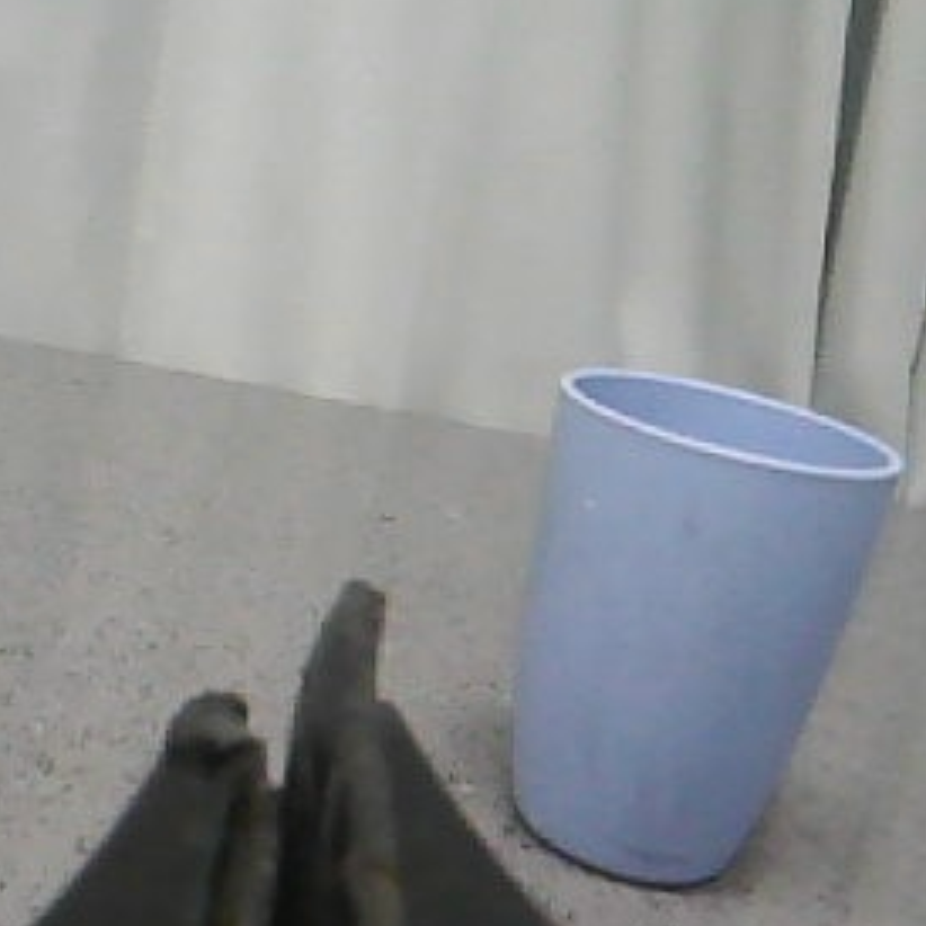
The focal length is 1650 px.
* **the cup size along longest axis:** 123 mm
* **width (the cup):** 67 mm
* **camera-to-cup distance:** 348 mm
